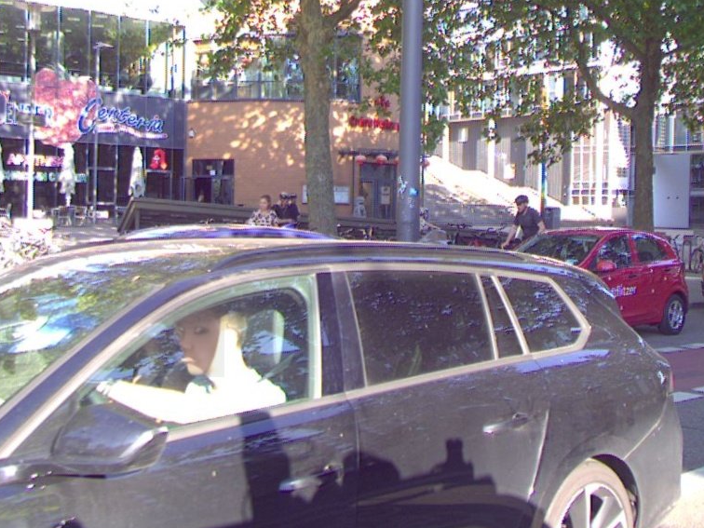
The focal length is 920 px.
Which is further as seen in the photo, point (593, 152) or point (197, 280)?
point (593, 152)

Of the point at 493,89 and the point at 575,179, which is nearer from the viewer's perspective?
the point at 493,89

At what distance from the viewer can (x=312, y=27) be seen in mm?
18446

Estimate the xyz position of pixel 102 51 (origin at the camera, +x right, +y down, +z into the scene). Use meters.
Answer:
(-13.69, -11.18, 49.69)

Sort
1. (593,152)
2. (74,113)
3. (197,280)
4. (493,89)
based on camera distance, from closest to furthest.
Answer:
(197,280) → (493,89) → (74,113) → (593,152)

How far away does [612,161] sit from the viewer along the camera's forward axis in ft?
235

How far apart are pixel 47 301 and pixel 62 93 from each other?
41.9 meters

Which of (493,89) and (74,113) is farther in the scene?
(74,113)

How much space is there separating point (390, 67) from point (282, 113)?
2718 cm

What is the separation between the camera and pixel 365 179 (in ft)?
165

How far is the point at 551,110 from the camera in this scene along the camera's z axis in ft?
104

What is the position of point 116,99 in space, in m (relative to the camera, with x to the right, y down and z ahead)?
(-11.34, -7.60, 43.64)

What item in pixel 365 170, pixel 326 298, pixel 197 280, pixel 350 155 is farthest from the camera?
pixel 365 170

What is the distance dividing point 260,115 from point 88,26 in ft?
29.7

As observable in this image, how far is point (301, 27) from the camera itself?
1849 centimetres

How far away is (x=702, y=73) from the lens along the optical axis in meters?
34.6

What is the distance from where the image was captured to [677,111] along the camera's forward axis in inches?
1363

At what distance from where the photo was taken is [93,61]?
136 feet

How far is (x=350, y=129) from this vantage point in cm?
4505

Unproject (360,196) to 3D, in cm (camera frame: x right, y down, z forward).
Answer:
(38, -318, 4471)

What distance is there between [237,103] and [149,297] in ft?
142

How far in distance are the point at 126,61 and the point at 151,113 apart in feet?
17.8

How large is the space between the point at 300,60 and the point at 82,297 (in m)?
16.4
